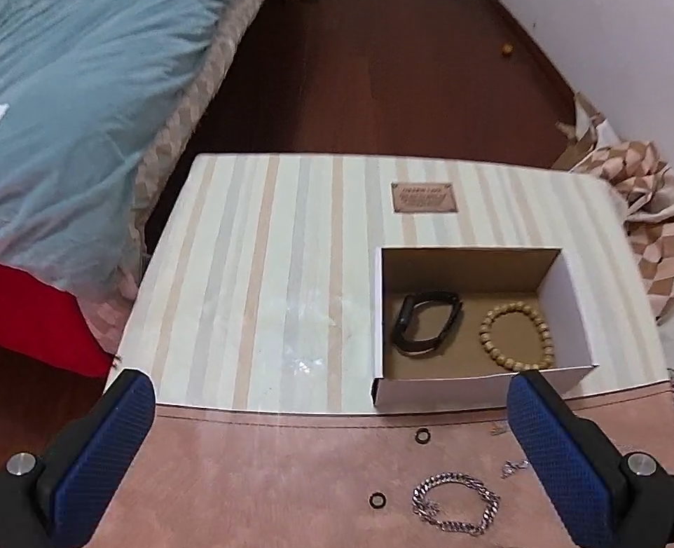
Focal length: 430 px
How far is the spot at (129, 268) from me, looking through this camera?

50.1cm.

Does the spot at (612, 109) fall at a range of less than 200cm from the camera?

Yes.

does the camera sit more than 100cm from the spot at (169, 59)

No.

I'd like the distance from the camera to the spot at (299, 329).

40.5cm.

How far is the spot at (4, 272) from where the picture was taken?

44.8cm.

